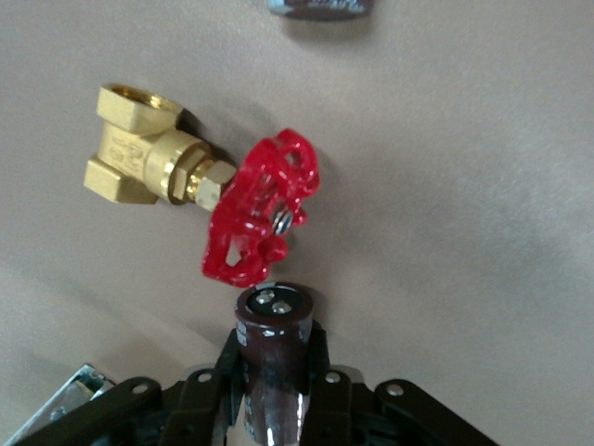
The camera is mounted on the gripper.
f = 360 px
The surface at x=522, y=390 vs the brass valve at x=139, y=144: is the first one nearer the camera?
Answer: No.
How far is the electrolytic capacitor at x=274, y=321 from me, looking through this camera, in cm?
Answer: 12.9
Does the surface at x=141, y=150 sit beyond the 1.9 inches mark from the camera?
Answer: Yes.
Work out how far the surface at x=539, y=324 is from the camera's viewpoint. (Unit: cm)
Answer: 14.8
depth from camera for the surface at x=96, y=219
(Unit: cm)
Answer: 14.8
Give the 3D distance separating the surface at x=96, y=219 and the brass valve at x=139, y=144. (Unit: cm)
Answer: 5.5
